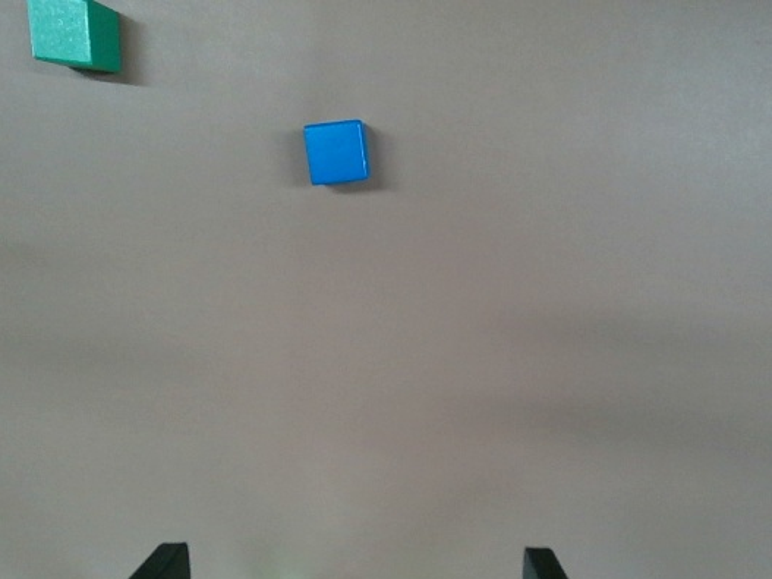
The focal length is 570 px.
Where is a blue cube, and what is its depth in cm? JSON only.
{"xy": [334, 153], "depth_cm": 48.6}
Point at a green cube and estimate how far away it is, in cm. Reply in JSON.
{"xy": [75, 32], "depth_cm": 45.4}
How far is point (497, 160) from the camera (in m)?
0.534
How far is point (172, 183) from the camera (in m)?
0.544
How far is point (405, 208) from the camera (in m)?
0.550
